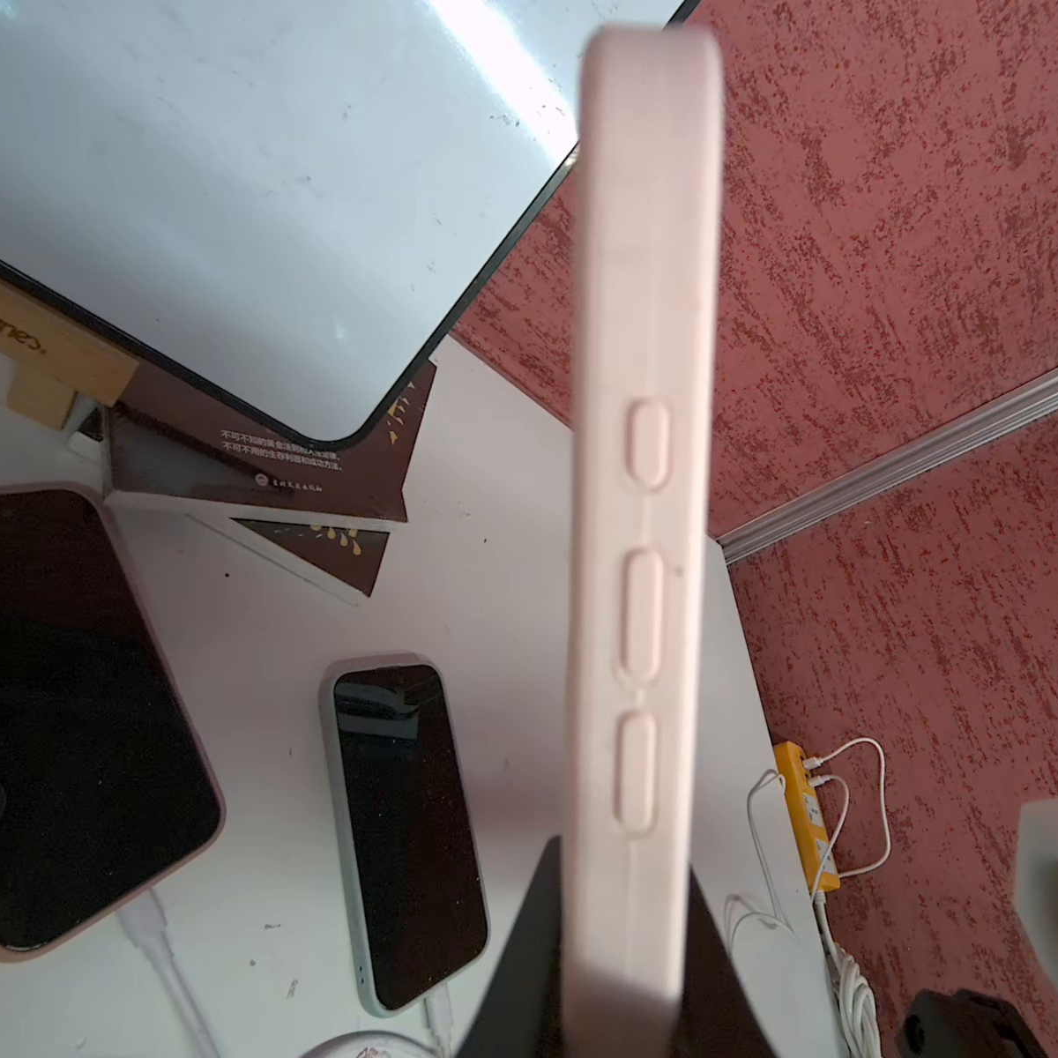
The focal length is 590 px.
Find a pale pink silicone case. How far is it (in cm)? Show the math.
Position in the image: (651, 152)
Edge pixels: (575, 540), (705, 544)
Span in pixels = sqrt((705 - 575)**2 + (544 - 540)**2) = 130 px
Physical span ~ 1.1 cm
Distance from the camera = focal length * physical span / span in pixels = 590 * 1.1 / 130 = 5.0 cm
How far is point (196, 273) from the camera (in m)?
0.242
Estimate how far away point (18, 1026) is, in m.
0.184
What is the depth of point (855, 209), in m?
0.527
